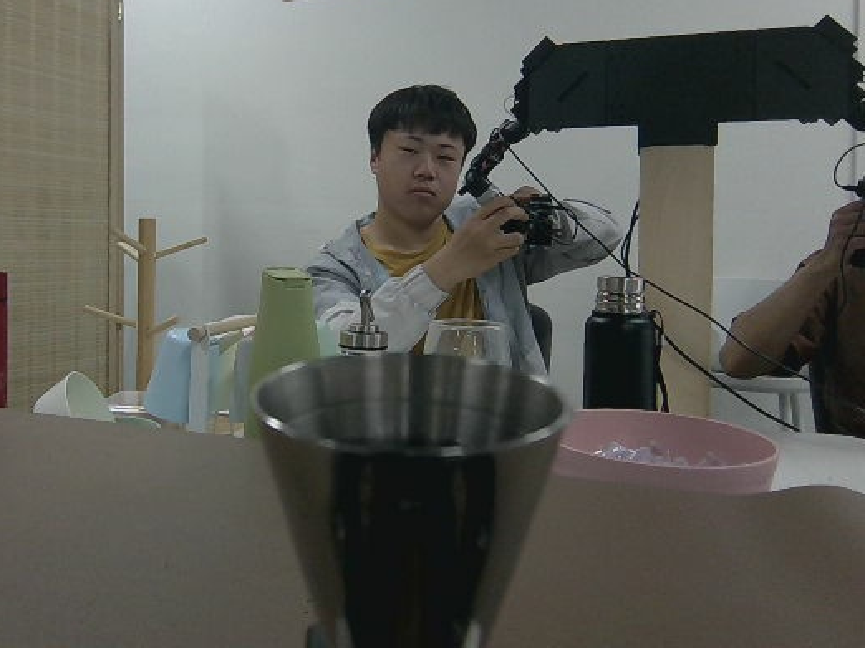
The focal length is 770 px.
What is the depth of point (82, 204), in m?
1.852
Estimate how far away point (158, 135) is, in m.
2.804
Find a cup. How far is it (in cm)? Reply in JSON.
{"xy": [484, 340], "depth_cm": 61.0}
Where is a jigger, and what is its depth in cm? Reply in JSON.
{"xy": [410, 461], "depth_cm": 17.3}
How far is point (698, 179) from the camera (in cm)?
104.1
